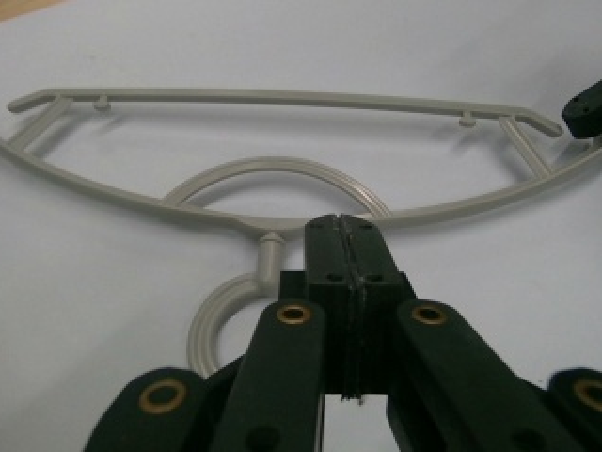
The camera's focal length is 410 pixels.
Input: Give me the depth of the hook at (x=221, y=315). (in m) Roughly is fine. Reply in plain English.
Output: The range from the camera to the hook at (x=221, y=315) is 0.19 meters.
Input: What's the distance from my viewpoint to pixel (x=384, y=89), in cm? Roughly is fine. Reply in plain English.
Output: Pixel (x=384, y=89) has a depth from the camera of 30 centimeters.
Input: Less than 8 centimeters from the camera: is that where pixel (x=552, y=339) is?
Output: No.
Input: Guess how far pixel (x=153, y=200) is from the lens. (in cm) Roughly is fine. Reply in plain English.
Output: The camera sees pixel (x=153, y=200) at a depth of 22 centimeters.
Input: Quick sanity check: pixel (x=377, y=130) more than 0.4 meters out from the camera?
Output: No.
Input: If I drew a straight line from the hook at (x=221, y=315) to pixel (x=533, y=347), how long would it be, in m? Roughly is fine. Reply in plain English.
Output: Between the hook at (x=221, y=315) and pixel (x=533, y=347), the distance is 0.14 meters.
